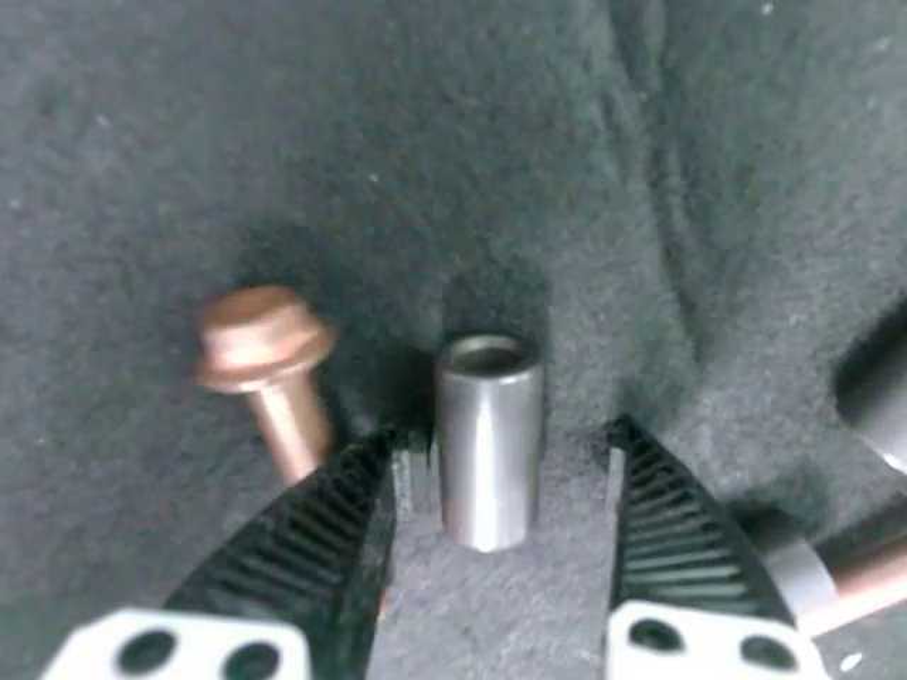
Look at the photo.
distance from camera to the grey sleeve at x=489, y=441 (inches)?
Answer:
~4.1 inches
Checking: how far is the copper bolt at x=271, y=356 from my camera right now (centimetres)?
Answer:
~10.5 centimetres
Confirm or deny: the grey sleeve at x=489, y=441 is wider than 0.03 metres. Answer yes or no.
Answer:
No
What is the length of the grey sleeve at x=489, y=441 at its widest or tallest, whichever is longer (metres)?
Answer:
~0.039 metres
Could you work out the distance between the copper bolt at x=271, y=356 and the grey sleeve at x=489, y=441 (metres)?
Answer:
~0.038 metres
